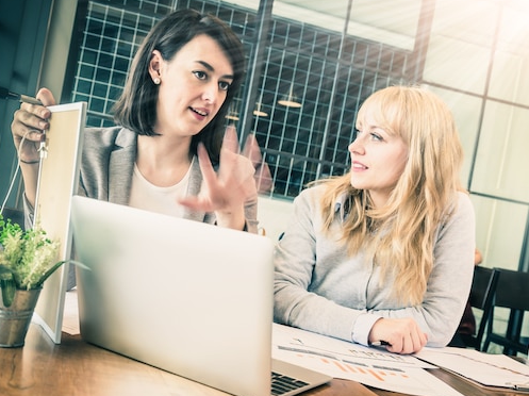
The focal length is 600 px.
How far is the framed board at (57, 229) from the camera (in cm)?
93.5
